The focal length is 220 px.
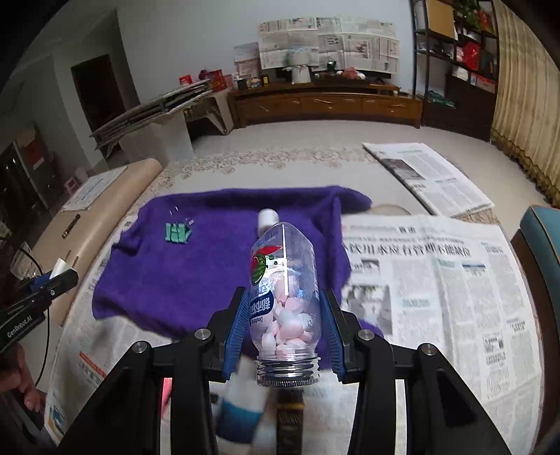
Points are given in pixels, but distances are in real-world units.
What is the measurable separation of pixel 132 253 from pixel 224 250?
17.3 cm

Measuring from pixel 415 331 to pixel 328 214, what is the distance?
17.6 cm

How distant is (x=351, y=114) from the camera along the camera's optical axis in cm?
168.5

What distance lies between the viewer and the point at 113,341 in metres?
0.201

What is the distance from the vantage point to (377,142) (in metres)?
1.376

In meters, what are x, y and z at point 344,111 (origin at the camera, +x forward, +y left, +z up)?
(1.661, -0.552, 1.165)

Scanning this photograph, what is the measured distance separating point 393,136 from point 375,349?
1852mm

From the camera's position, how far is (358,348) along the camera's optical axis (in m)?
0.070

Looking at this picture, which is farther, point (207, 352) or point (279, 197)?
point (279, 197)

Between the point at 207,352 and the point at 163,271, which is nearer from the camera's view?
the point at 207,352

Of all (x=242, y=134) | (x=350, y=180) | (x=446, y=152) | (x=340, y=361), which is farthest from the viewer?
(x=242, y=134)

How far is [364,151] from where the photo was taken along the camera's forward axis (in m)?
0.433

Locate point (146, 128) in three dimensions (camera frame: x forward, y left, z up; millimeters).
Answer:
(1078, 912, 730)

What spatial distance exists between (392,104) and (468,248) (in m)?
1.915

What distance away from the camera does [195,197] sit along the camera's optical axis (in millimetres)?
332

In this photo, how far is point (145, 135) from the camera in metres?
1.143

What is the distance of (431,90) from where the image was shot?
1438 millimetres
